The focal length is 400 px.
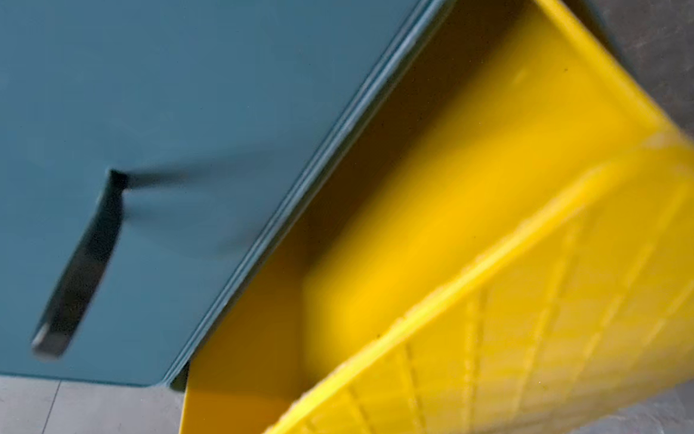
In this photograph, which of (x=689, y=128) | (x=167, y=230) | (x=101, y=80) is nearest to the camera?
(x=101, y=80)

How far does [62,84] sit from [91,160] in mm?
16

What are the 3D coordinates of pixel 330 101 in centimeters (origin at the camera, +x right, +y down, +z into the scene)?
(-0.3, -2.2, 9.2)

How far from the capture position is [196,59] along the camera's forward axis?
0.08m

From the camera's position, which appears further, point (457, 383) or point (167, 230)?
point (167, 230)

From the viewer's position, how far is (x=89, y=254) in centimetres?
9.2

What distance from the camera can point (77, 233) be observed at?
0.11m

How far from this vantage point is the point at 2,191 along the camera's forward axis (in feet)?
0.33

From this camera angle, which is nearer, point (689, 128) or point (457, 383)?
point (457, 383)

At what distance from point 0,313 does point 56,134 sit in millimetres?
66

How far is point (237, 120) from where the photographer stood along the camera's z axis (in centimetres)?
9.3

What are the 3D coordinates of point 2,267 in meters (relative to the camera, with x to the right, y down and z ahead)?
(-0.086, 0.013, 0.115)

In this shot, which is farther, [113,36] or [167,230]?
[167,230]

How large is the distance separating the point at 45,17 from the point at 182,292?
0.07 m

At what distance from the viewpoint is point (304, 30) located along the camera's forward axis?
0.269 feet

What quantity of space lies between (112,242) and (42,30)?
38 millimetres

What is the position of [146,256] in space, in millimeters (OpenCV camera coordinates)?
(-53, 11, 117)

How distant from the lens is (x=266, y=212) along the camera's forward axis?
0.11 m

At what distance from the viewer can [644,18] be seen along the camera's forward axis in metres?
0.20

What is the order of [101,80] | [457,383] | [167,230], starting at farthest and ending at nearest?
[167,230]
[101,80]
[457,383]

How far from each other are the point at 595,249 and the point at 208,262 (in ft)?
0.34

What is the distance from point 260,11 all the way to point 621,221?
0.223 feet

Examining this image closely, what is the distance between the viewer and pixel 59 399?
1.793 ft
